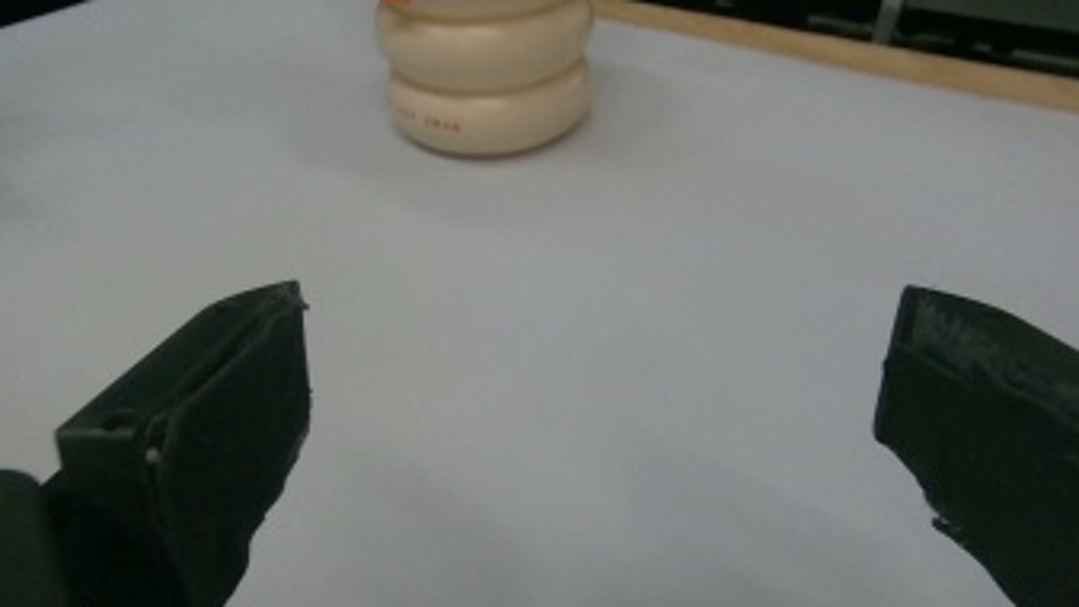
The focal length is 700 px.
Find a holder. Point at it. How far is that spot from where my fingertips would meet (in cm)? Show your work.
Where the fingertips would meet: pixel (577, 324), depth ≈ 11.2 cm
Holder: pixel (486, 23), depth ≈ 28.9 cm
Ahead = object depth − fingertip depth = 28.9 − 11.2 = 17.7 cm
Right of the fingertips ≈ -2.4 cm
Down from the fingertips ≈ -11.5 cm
Total distance = √(ahead² + right² + down²) = √(17.7² + (-2.4)² + (-11.5)²) = 21.2 cm
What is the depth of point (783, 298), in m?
0.246
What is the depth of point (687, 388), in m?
0.216
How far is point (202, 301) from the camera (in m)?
0.258
